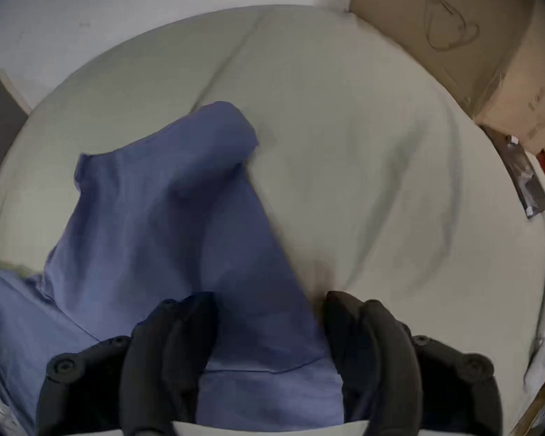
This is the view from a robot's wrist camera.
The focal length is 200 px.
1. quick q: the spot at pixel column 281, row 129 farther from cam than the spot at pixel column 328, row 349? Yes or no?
yes
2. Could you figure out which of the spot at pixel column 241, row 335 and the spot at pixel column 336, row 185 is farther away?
the spot at pixel column 336, row 185
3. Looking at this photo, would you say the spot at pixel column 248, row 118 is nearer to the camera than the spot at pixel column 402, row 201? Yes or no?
no
